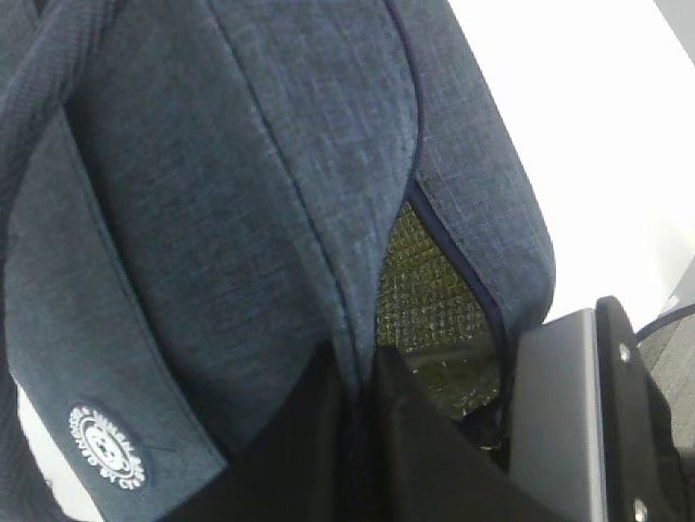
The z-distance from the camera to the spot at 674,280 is 46cm.
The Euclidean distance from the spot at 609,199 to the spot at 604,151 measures 4cm.
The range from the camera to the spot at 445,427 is 8cm.
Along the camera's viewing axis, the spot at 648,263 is 45cm out.
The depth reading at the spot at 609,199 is 44cm.
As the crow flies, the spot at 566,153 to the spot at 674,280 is 15cm.
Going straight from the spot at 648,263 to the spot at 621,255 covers 3cm.
